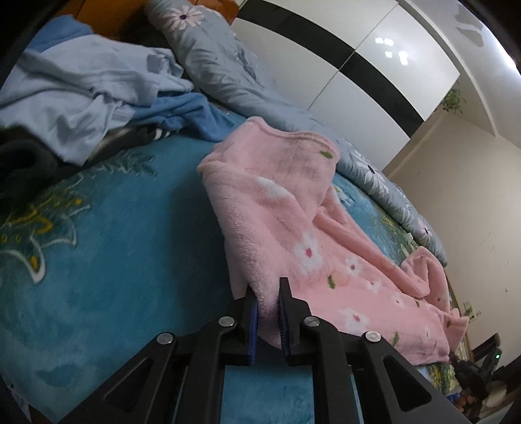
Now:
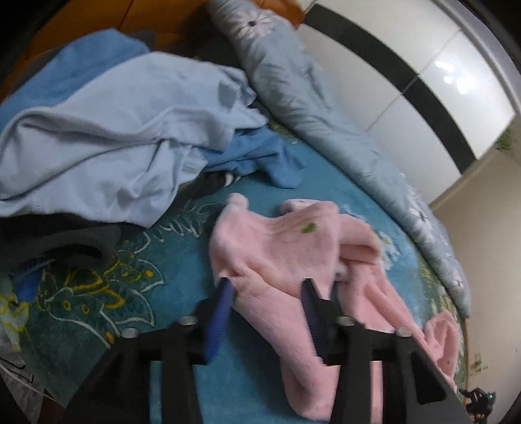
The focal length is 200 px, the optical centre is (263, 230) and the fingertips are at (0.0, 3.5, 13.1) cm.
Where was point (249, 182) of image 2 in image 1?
[179, 137]
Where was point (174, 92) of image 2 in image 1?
[109, 60]
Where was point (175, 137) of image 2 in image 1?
[108, 91]
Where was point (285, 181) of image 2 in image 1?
[215, 135]
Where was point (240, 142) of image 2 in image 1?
[167, 100]
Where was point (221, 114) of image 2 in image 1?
[147, 74]
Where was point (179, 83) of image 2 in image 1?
[114, 53]
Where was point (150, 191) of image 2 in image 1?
[85, 129]
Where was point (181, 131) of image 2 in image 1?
[114, 88]
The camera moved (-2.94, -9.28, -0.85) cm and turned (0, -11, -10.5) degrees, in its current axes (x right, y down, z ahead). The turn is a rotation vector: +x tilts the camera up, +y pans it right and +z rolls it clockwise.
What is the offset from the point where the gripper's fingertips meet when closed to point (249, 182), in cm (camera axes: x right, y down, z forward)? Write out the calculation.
Match in image 1: (179, 137)
Lens distortion: too large to triangulate
Estimated depth ≈ 30.7 cm
Right of the camera = (x - centre x) × depth / focal length = (249 - 263) × 30.7 / 200 = -2.1 cm
Down from the camera = (y - centre y) × depth / focal length = (182 - 230) × 30.7 / 200 = -7.4 cm
Offset = (right, down, depth) - fingertips = (-2.1, -7.4, 30.7) - (0.0, 3.5, 13.1) = (-2.1, -10.9, 17.6) cm
Between the fingers? no
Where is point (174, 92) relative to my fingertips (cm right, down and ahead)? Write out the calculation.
Match in image 1: (109, 60)
Lens distortion: too large to triangulate
Estimated depth ≈ 15.0 cm
Right of the camera ≈ -8.9 cm
Down from the camera ≈ -13.8 cm
Offset = (right, down, depth) - fingertips = (-8.9, -13.8, 15.0) - (0.0, 3.5, 13.1) = (-8.9, -17.3, 1.9) cm
Between the fingers? no
